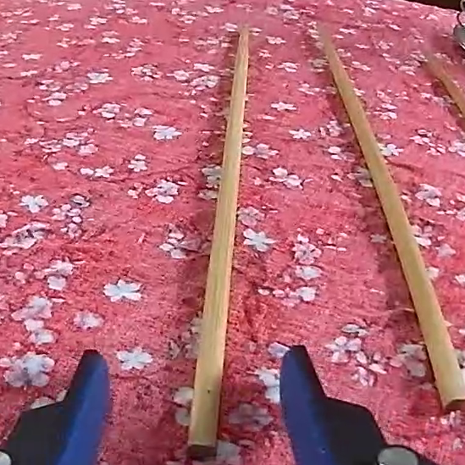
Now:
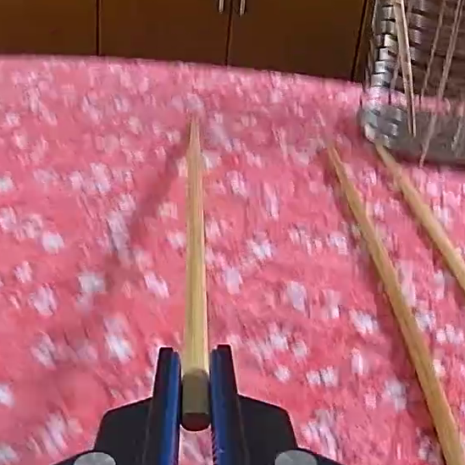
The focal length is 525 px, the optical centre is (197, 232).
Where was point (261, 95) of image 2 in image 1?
[354, 10]
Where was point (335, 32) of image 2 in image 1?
out of view
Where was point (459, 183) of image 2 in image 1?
out of view
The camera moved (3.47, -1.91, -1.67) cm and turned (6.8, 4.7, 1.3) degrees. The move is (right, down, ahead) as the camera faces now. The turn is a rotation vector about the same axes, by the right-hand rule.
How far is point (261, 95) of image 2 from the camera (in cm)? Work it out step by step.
In image 1: (354, 10)
Lens distortion: too large to triangulate
Estimated depth ≈ 40.5 cm
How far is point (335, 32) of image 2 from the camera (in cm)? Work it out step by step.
In image 1: out of view, so can't triangulate
Estimated depth ≈ 137.0 cm
